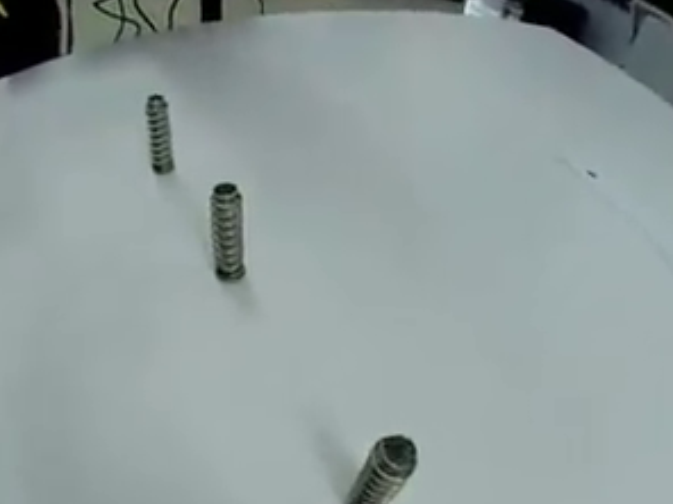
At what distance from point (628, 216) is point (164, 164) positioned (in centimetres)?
38.9

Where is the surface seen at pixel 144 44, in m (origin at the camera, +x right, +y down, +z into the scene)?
(-0.229, -0.279, 0.543)

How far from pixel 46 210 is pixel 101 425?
17.8 cm

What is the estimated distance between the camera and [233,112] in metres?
0.403

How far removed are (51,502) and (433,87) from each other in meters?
0.503

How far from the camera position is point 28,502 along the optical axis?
5.95 inches

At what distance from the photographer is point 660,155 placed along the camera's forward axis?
534 mm

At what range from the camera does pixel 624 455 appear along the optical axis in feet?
0.684

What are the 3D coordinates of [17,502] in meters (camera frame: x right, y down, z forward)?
(-0.135, 0.100, 0.150)

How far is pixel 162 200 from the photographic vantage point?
30.3cm

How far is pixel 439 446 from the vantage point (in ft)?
0.659

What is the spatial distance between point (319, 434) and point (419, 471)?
4.7 cm

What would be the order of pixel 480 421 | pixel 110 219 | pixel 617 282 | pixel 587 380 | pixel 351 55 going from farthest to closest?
1. pixel 351 55
2. pixel 617 282
3. pixel 110 219
4. pixel 587 380
5. pixel 480 421

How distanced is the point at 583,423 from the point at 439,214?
0.541 ft

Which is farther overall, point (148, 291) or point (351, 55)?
point (351, 55)

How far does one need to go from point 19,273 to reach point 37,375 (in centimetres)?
8.2

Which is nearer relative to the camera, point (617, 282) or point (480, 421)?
point (480, 421)

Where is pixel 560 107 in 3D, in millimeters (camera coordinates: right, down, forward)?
(281, -195, 546)

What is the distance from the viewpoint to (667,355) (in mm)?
268

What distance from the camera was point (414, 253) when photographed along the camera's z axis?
0.959ft

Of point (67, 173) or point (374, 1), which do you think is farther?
point (374, 1)

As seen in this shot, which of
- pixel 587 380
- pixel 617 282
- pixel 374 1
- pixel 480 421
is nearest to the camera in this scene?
pixel 480 421

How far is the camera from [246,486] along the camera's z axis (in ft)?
0.574
